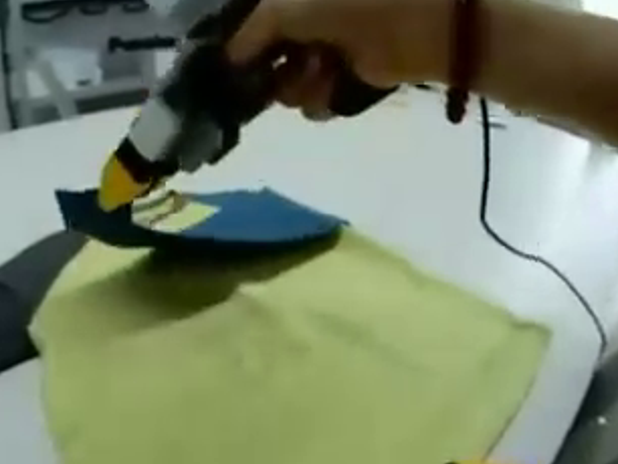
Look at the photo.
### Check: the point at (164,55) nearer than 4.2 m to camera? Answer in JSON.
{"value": true}

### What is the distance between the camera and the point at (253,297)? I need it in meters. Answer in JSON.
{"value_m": 0.336}

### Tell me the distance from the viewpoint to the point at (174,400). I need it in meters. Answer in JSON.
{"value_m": 0.232}

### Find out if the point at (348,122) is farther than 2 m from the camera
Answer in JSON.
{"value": false}

